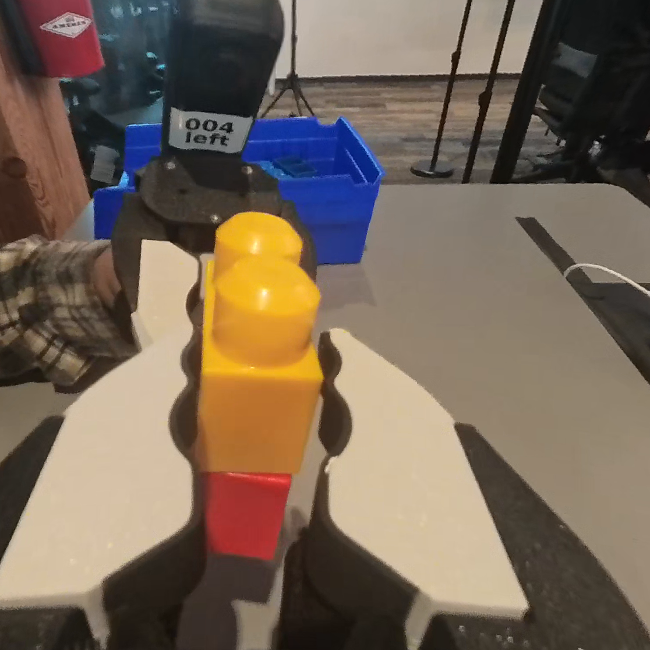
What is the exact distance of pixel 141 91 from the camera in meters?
2.506

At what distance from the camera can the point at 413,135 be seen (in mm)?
3595

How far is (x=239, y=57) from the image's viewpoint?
7.79 inches

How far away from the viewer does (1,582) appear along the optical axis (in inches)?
2.15

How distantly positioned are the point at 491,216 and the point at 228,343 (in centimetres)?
60.7

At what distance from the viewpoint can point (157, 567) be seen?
0.062 meters

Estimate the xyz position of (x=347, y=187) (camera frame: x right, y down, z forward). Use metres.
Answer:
(0.017, -0.130, 0.477)

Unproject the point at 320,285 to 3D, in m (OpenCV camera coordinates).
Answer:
(-0.010, -0.039, 0.508)

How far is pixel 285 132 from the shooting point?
640mm

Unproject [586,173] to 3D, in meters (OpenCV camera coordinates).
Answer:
(1.200, -0.693, 2.496)

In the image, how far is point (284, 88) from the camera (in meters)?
4.139

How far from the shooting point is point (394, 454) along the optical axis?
0.282 ft

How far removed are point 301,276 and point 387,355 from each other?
310 millimetres

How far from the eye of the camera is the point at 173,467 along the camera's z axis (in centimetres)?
7.7
